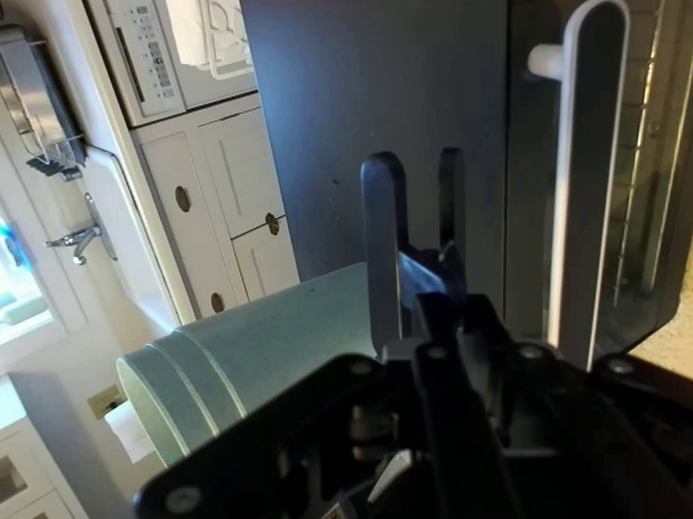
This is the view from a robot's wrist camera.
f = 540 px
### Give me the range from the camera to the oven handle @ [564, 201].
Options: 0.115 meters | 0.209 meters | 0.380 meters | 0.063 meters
0.209 meters

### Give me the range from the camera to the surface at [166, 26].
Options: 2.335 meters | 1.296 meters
1.296 meters

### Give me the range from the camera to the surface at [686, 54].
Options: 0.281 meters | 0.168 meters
0.281 meters

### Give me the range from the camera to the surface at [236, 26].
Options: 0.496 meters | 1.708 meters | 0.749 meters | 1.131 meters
0.496 meters

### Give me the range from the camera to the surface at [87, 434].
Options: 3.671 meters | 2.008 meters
2.008 meters

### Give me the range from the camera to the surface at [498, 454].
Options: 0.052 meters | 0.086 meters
0.086 meters

